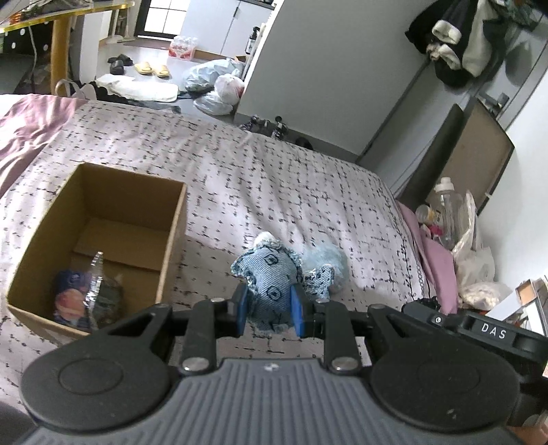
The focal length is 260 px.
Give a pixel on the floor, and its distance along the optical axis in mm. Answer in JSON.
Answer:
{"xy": [155, 54], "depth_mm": 1750}

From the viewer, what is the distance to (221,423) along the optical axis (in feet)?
0.131

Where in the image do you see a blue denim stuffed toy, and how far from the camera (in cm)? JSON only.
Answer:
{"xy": [271, 274], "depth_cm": 13.6}

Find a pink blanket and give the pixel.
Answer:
[24, 130]

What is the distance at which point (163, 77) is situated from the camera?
1485 millimetres

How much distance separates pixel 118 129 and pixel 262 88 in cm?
105.3

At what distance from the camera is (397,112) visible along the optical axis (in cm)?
130.3

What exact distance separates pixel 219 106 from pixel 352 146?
0.880m

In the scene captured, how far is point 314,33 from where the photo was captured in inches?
39.73

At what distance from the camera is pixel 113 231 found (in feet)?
0.946

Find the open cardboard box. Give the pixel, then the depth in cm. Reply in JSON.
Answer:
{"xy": [178, 219], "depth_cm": 24.2}

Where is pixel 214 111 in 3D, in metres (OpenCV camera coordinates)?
(-0.325, -0.683, 1.344)

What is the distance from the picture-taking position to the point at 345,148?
5.171 ft

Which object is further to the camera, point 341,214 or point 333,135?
point 333,135

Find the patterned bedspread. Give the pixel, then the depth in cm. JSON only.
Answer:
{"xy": [274, 171], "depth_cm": 51.3}

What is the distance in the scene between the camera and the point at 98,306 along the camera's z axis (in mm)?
184

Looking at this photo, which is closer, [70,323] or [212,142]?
[70,323]

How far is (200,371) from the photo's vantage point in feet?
0.188

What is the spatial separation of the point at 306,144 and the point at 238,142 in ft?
3.177

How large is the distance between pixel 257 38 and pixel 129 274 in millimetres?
1528

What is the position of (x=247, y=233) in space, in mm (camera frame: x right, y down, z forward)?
(-35, 5, 383)

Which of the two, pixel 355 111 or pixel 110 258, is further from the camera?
pixel 355 111
